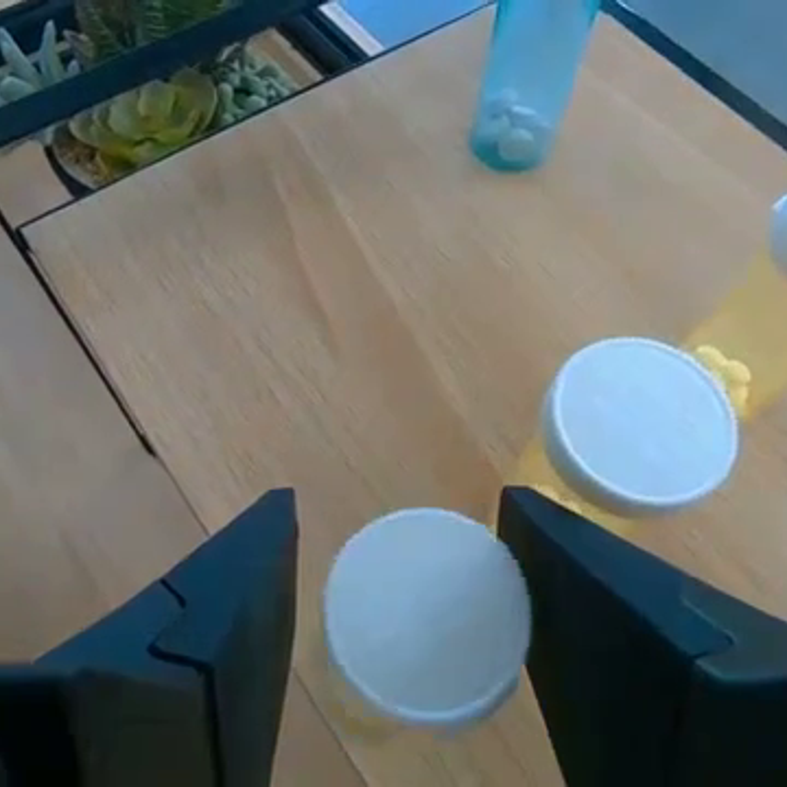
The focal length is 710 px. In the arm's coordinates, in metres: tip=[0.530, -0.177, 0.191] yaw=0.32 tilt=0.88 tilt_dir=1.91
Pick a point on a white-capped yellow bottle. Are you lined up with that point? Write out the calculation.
White-capped yellow bottle: pixel (425, 617)
Where the gripper would land if lowered straight down: (396, 590)
Offset right in the image ~ 0.000 m
Offset up in the image ~ -0.019 m
Image right, in the arm's axes = (cos(yaw), sin(yaw)) = (cos(0.32), sin(0.32)) = (0.949, 0.315)
Image up, in the arm's axes = (-sin(yaw), cos(yaw)) = (-0.315, 0.949)
Move = offset right * image right + offset up * image up = 0.000 * (0.949, 0.315) + (-0.019) * (-0.315, 0.949) = (0.006, -0.018) m
Goal = tip + move = (0.530, -0.177) + (0.006, -0.018) = (0.536, -0.195) m
Distance to move = sqrt(0.006**2 + (-0.018)**2) = 0.019 m
Lined up (within 0.02 m)? 0.019 < 0.02, so yes
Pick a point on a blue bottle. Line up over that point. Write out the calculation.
Blue bottle: pixel (523, 79)
Where the gripper would land if lowered straight down: (396, 590)
Offset right in the image ~ 0.036 m
Offset up in the image ~ 0.120 m
Image right, in the arm's axes = (cos(yaw), sin(yaw)) = (cos(0.32), sin(0.32)) = (0.949, 0.315)
Image up, in the arm's axes = (-sin(yaw), cos(yaw)) = (-0.315, 0.949)
Move = offset right * image right + offset up * image up = 0.036 * (0.949, 0.315) + 0.120 * (-0.315, 0.949) = (-0.004, 0.125) m
Goal = tip + move = (0.530, -0.177) + (-0.004, 0.125) = (0.526, -0.052) m
Distance to move = sqrt((-0.004)**2 + 0.125**2) = 0.125 m
Already lined up (within 0.02 m)? 0.125 >= 0.02, so no
